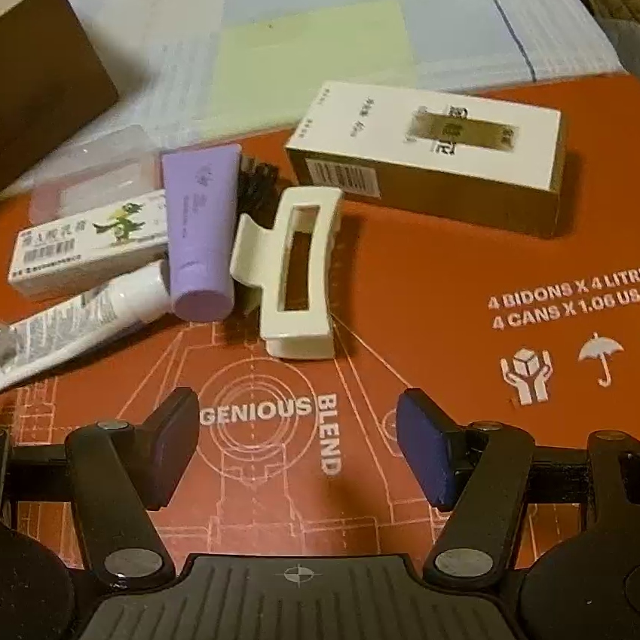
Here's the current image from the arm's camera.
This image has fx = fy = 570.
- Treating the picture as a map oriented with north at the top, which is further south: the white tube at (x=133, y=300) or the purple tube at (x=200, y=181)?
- the white tube
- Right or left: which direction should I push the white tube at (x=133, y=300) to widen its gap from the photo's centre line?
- left
